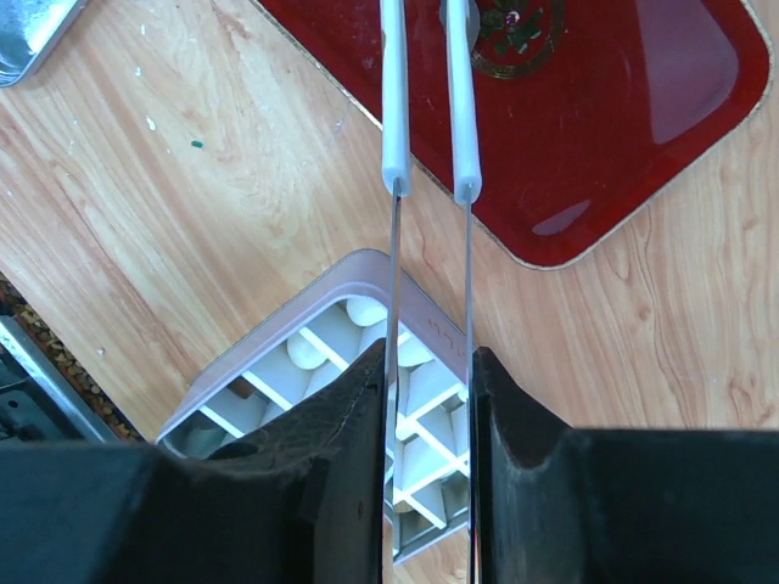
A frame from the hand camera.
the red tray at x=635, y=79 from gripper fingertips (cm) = 20.9
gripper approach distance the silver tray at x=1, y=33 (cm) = 18.0
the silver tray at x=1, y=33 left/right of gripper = left
